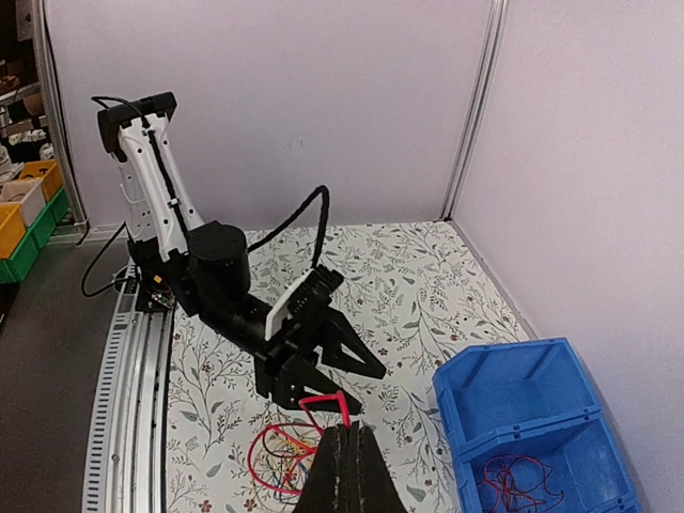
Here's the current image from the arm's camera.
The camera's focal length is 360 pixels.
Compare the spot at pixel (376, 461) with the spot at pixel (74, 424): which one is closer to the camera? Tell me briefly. It looks like the spot at pixel (376, 461) is nearer.
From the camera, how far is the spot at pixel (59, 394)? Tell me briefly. It's about 46.7 cm away.
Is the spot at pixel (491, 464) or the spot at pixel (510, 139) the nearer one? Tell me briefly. The spot at pixel (491, 464) is in front.
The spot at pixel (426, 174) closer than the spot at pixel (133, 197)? nope
